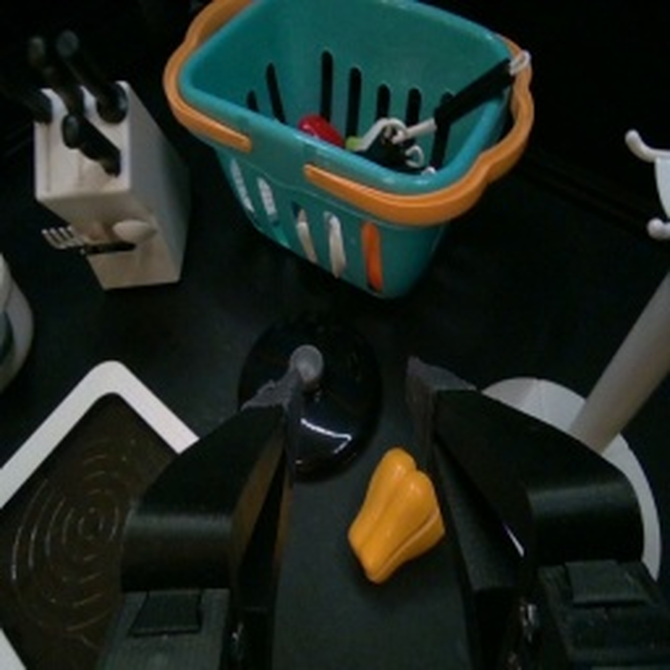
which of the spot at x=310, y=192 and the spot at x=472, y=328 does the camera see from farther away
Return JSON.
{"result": "spot at x=472, y=328"}

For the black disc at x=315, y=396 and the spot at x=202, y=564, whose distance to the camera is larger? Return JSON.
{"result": "black disc at x=315, y=396"}

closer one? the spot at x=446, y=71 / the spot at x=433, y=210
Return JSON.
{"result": "spot at x=433, y=210"}

